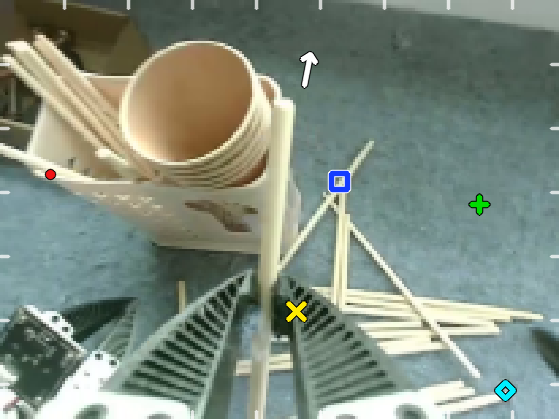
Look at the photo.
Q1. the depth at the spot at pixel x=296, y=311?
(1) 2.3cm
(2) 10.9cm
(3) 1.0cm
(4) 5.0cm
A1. 2

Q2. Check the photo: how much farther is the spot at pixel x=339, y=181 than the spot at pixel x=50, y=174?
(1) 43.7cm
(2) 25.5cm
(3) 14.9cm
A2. 3

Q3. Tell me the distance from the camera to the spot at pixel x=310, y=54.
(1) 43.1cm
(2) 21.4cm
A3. 1

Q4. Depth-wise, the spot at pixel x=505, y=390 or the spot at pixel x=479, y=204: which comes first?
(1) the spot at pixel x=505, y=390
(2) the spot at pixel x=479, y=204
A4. 1

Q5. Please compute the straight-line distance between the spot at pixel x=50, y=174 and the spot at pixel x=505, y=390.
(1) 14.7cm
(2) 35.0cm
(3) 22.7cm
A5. 2

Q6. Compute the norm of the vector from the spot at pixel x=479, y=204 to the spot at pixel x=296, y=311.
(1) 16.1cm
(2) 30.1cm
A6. 2

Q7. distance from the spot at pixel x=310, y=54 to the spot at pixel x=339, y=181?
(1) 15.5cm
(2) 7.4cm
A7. 1

